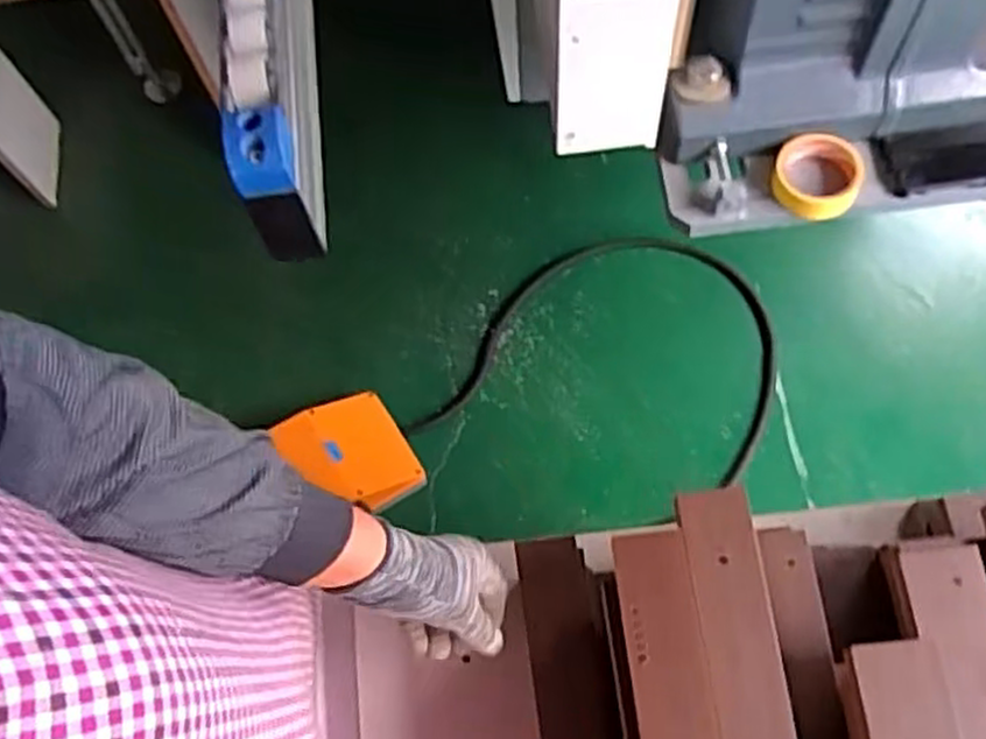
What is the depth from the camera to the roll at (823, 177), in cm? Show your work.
Edges: (769, 177), (866, 177)
True size parallel to the image plane ≈ 10.4 cm
Size in pixels = 866 - 769 = 97 px
Focal length ≈ 880 px
Distance from the camera = focal length · true size / size in pixels = 880 · 10.4 / 97 = 94.4 cm
